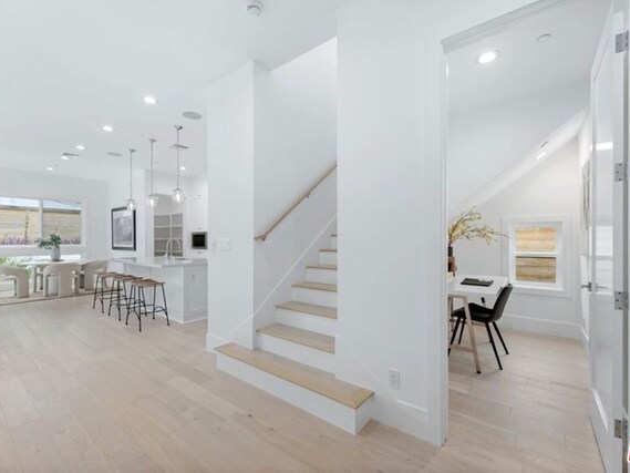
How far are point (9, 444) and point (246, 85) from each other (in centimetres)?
315

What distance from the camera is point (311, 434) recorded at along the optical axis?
6.04ft

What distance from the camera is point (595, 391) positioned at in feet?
5.81

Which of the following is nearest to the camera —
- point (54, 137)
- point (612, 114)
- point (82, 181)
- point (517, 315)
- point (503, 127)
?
point (612, 114)

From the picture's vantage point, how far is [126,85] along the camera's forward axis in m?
3.39

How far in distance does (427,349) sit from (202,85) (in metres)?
3.48

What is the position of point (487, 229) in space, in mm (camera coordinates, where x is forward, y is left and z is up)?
(3998, -2426, 94)

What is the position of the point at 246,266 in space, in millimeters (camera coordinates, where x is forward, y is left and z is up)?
(2882, 660, -291)

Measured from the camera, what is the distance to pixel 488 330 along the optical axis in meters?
2.84

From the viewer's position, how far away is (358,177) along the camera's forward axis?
2032 millimetres

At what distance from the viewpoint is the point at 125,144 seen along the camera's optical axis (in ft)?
17.8

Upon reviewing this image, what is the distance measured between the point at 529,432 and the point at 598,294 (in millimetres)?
972

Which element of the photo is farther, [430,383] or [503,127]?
[503,127]

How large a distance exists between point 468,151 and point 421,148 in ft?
6.46

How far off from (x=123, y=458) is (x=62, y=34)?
3229 mm

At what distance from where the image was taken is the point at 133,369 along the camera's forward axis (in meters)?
2.81

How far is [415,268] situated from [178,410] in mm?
1936

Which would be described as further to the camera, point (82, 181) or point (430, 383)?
point (82, 181)

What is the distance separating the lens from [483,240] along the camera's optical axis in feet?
13.6

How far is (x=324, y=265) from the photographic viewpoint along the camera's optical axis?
10.7 feet

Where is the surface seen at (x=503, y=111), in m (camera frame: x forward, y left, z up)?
(3.12, -2.06, 1.37)

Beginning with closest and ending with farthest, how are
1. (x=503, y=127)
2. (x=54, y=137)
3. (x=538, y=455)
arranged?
(x=538, y=455), (x=503, y=127), (x=54, y=137)

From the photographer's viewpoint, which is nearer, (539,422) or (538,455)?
(538,455)
